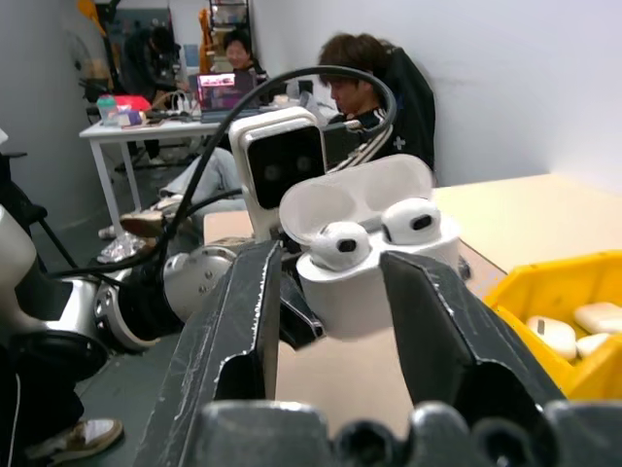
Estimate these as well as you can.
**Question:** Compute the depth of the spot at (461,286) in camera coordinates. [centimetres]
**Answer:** about 7.3 centimetres

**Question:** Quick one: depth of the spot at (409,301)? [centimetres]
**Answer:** about 8.2 centimetres

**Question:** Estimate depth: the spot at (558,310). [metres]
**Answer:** about 0.387 metres

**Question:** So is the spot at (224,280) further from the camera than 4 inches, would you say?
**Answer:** no

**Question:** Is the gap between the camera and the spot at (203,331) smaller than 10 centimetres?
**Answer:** yes

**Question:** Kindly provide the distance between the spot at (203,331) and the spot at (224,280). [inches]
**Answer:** about 0.5 inches

